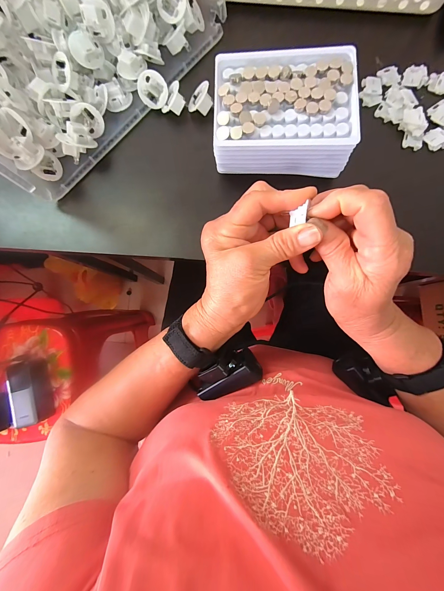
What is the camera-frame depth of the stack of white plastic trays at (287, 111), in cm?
24.4
